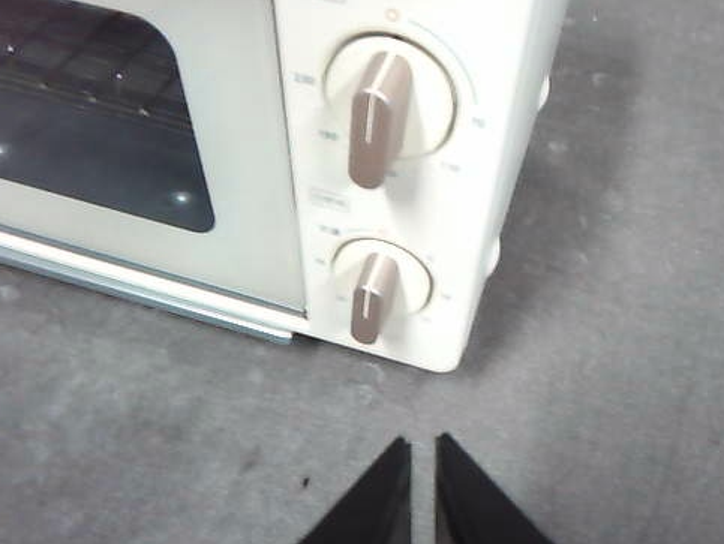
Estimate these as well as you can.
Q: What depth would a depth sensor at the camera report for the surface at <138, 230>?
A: ~27.8 centimetres
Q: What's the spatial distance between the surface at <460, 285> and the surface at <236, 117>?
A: ~9.0 centimetres
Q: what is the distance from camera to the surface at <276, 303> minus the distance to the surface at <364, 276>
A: ~6.2 centimetres
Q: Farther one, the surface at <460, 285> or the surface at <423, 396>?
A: the surface at <423, 396>
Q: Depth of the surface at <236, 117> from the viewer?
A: ~21.3 centimetres
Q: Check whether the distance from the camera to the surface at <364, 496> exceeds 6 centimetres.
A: yes
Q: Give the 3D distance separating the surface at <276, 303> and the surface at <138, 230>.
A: ~6.1 centimetres
